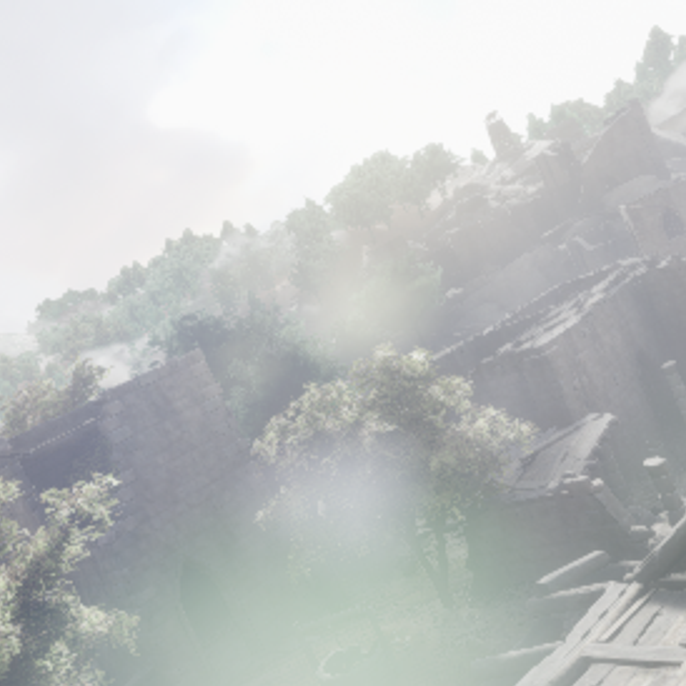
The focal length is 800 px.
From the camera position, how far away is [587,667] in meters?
12.9

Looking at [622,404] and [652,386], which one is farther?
[652,386]

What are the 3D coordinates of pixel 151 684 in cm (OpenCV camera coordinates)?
(-583, 1049, 2387)

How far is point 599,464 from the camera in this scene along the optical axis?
24.3m

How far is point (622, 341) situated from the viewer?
3550 cm

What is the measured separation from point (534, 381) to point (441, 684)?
14.9m

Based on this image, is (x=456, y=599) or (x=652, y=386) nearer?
(x=456, y=599)

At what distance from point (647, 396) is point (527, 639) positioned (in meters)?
22.1

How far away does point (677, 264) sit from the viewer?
119ft

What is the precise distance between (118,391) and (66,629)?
9399 mm

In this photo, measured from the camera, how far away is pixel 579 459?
24.9m

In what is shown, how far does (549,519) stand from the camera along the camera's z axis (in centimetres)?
2072

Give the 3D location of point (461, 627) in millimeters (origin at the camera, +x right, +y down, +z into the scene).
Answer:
(3175, 7636, 20864)

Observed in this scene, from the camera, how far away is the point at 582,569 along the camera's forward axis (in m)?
17.2

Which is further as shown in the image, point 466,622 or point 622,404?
point 622,404

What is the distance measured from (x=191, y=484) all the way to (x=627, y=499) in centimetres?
1444

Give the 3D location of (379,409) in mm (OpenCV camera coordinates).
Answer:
(970, 1835, 21134)

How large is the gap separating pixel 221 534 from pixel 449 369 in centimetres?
1969

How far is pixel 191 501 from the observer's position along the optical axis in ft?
83.1

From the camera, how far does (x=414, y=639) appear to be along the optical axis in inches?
829

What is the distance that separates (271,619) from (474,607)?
7459 mm

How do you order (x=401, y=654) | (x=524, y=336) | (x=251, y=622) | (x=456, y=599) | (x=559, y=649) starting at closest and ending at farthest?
(x=559, y=649), (x=401, y=654), (x=456, y=599), (x=251, y=622), (x=524, y=336)

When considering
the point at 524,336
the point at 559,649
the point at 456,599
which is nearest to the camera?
the point at 559,649
